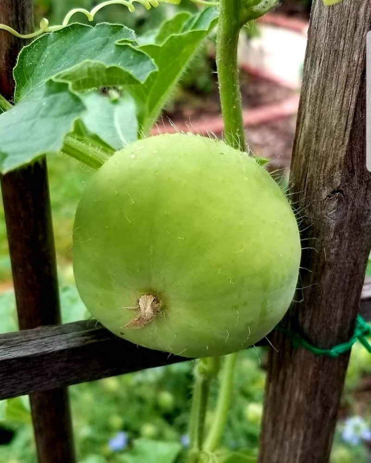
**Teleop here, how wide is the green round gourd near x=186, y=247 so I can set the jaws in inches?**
4

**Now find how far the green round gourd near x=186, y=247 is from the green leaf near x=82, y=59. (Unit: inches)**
4

